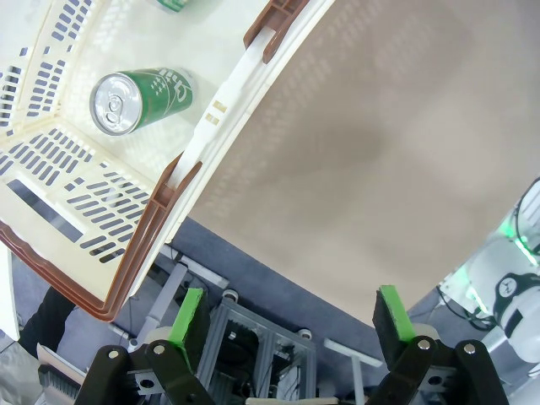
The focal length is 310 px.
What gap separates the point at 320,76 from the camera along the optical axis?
305 mm

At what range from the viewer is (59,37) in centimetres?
25.3

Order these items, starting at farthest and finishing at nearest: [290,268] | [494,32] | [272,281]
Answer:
1. [272,281]
2. [290,268]
3. [494,32]

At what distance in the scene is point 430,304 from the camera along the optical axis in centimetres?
148.9

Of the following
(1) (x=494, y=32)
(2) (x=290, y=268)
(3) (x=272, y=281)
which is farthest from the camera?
(3) (x=272, y=281)

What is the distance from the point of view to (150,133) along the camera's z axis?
1.155 ft

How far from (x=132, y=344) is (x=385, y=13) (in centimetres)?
230.4

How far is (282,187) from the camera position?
0.367 meters

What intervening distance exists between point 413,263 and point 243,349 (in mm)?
1268

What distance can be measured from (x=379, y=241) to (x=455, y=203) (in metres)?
0.116

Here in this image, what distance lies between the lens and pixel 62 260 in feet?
0.712

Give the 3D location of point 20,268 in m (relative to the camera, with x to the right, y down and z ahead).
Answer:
(-1.821, 0.445, 1.684)

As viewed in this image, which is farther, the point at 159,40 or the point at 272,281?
the point at 272,281

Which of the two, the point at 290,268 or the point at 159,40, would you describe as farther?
the point at 290,268

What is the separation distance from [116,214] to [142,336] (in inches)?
39.05

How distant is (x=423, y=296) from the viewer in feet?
1.378

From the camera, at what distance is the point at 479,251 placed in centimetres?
51.2

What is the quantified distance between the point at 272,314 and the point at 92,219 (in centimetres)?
152.9

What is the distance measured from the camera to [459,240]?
37.2 centimetres

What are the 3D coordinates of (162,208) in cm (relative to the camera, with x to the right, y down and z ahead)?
(-5.8, 0.0, 16.0)

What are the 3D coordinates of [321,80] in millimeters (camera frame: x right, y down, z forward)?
(56, -137, 307)

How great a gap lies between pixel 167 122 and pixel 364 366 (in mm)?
2046

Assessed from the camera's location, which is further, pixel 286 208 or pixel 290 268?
pixel 290 268
